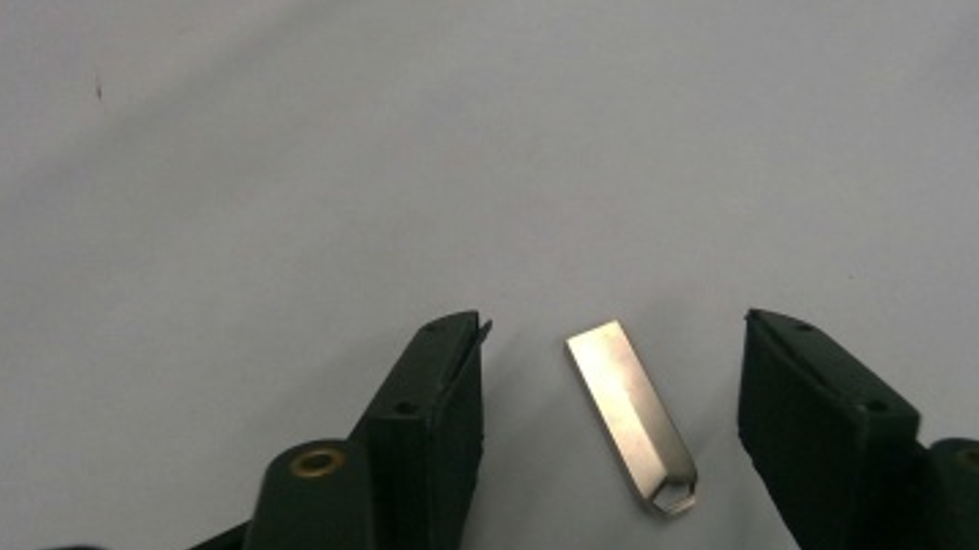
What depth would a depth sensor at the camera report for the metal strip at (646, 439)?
Roughly 114 mm.
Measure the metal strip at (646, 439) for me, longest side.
Roughly 39 mm.
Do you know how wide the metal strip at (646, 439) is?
Roughly 12 mm.
